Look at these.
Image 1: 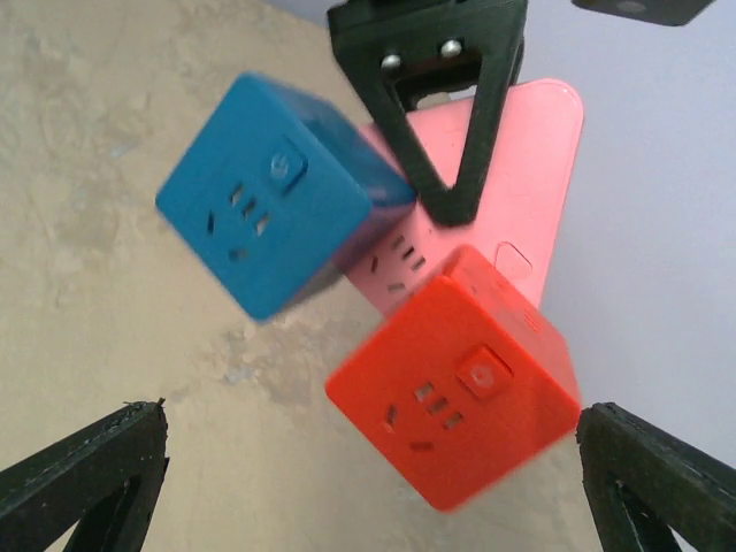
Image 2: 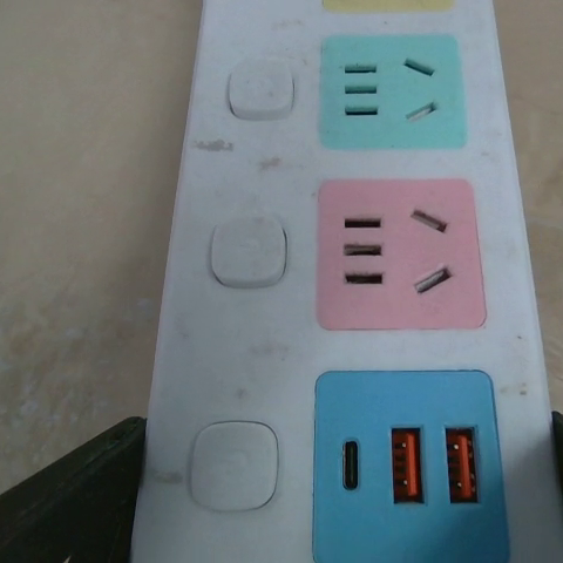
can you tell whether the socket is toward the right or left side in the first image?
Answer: right
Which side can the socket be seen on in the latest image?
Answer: right
